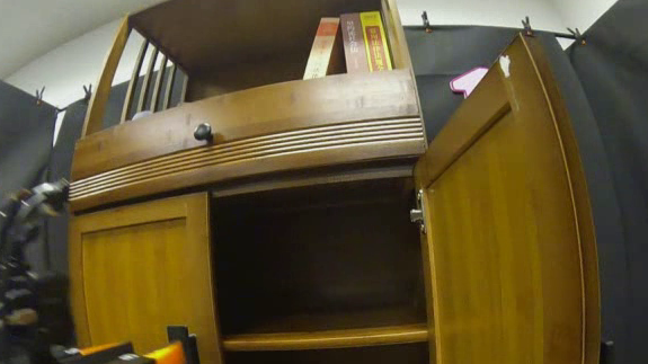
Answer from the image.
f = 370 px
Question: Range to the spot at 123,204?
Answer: The camera is 49.6 centimeters from the spot at 123,204.

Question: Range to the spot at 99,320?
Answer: The camera is 44.1 centimeters from the spot at 99,320.

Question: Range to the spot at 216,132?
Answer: The camera is 50.2 centimeters from the spot at 216,132.

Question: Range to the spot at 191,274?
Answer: The camera is 44.0 centimeters from the spot at 191,274.

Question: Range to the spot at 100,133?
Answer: The camera is 54.9 centimeters from the spot at 100,133.

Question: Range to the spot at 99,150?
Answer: The camera is 53.4 centimeters from the spot at 99,150.

